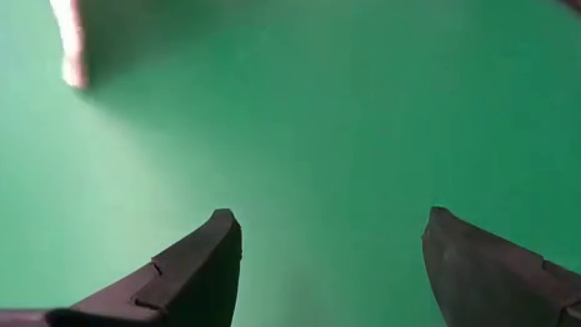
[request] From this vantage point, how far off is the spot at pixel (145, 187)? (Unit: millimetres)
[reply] That's 198 millimetres.
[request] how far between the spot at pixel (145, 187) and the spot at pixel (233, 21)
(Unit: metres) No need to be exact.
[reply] They're about 0.14 metres apart.
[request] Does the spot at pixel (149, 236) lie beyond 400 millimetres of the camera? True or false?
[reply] false
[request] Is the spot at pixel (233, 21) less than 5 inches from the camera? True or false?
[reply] false
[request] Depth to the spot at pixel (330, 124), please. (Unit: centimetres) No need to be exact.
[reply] Estimated at 22 centimetres.
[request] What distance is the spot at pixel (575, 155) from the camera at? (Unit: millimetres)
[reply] Approximately 201 millimetres.
